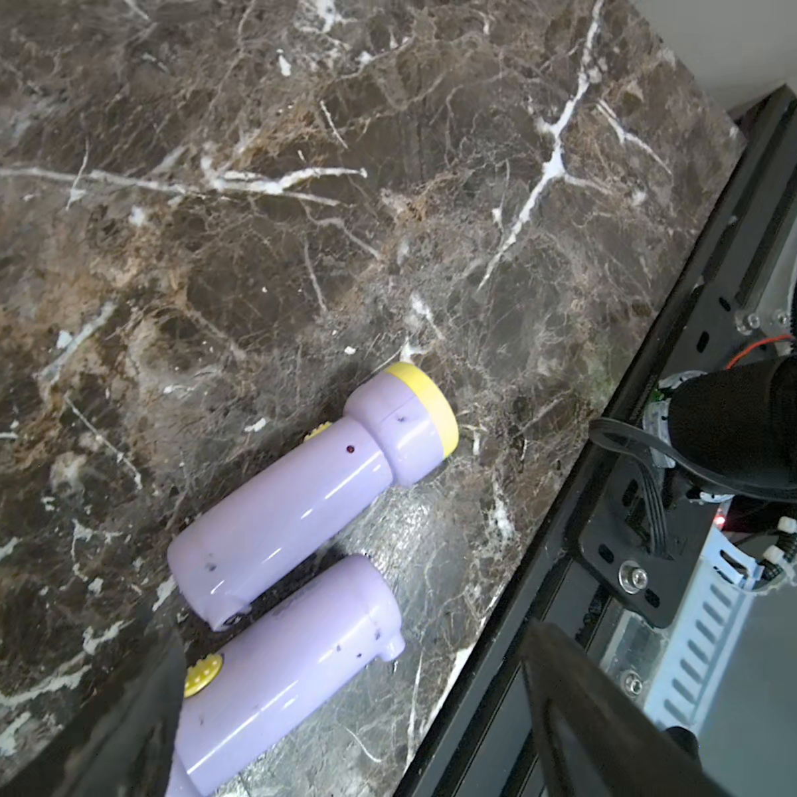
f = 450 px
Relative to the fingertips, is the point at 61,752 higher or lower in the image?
lower
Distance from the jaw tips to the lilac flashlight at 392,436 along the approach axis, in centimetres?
8.9
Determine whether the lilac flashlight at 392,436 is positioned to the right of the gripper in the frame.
yep
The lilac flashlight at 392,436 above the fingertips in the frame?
yep
